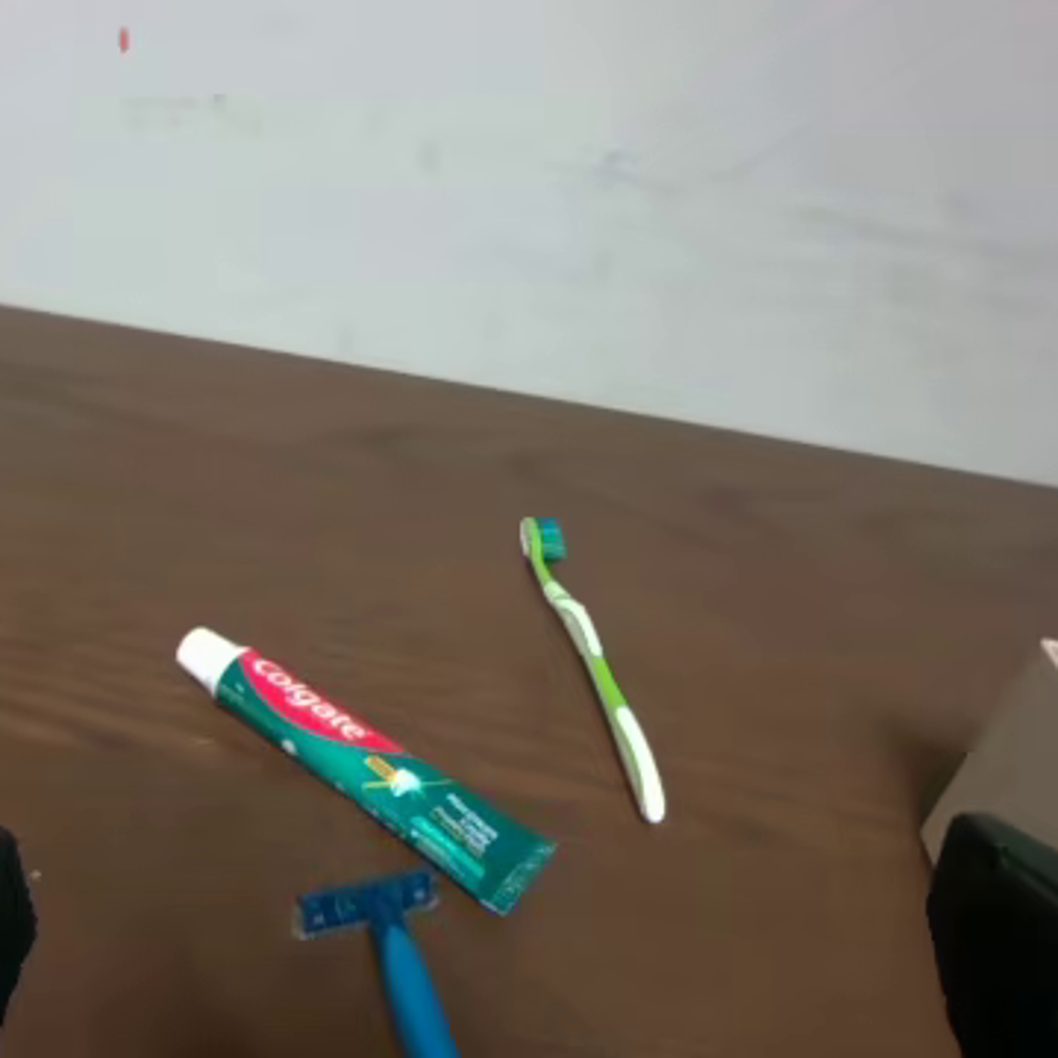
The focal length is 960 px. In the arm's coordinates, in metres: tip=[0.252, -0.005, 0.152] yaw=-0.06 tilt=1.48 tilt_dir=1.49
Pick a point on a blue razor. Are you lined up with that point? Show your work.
Blue razor: at (395, 959)
Spot straight below the gripper: below the picture
Offset right in the picture ~ 0.012 m
Offset up in the picture ~ 0.091 m
Picture right, in the arm's axes = (cos(yaw), sin(yaw)) = (cos(-0.06), sin(-0.06)) = (0.998, -0.060)
Picture up, in the arm's axes = (-sin(yaw), cos(yaw)) = (0.060, 0.998)
Move = offset right * picture right + offset up * picture up = 0.012 * (0.998, -0.060) + 0.091 * (0.060, 0.998) = (0.017, 0.090) m
New position = tip + move = (0.252, -0.005) + (0.017, 0.090) = (0.269, 0.085) m
Length of the move = sqrt(0.017**2 + 0.090**2) = 0.092 m
Lined up (within 0.02 m)? 0.092 >= 0.02, so no
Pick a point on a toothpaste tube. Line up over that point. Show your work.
Toothpaste tube: at (360, 771)
Spot straight below the gripper: below the picture
Offset right in the picture ~ -0.003 m
Offset up in the picture ~ 0.157 m
Picture right, in the arm's axes = (cos(yaw), sin(yaw)) = (cos(-0.06), sin(-0.06)) = (0.998, -0.060)
Picture up, in the arm's axes = (-sin(yaw), cos(yaw)) = (0.060, 0.998)
Move = offset right * picture right + offset up * picture up = -0.003 * (0.998, -0.060) + 0.157 * (0.060, 0.998) = (0.006, 0.157) m
New position = tip + move = (0.252, -0.005) + (0.006, 0.157) = (0.258, 0.152) m
Length of the move = sqrt(0.006**2 + 0.157**2) = 0.157 m
Lined up already (within 0.02 m)? 0.157 >= 0.02, so no
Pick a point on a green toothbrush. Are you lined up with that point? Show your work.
Green toothbrush: at (595, 665)
Spot straight below the gripper: below the picture
Offset right in the picture ~ 0.083 m
Offset up in the picture ~ 0.232 m
Picture right, in the arm's axes = (cos(yaw), sin(yaw)) = (cos(-0.06), sin(-0.06)) = (0.998, -0.060)
Picture up, in the arm's axes = (-sin(yaw), cos(yaw)) = (0.060, 0.998)
Move = offset right * picture right + offset up * picture up = 0.083 * (0.998, -0.060) + 0.232 * (0.060, 0.998) = (0.097, 0.227) m
New position = tip + move = (0.252, -0.005) + (0.097, 0.227) = (0.349, 0.222) m
Length of the move = sqrt(0.097**2 + 0.227**2) = 0.247 m
Lined up (within 0.02 m)? 0.247 >= 0.02, so no
